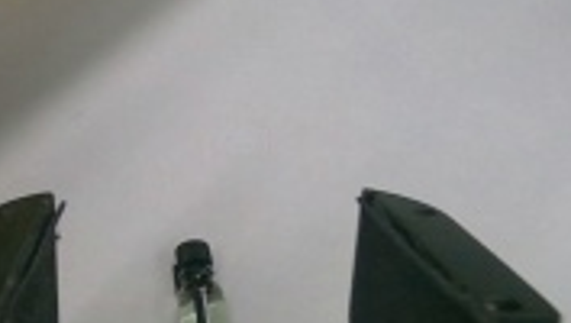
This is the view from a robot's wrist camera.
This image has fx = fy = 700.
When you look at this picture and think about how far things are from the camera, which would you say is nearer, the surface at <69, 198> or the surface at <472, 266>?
the surface at <472, 266>

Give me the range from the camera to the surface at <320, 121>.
roughly 188 mm

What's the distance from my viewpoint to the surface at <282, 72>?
roughly 196 mm

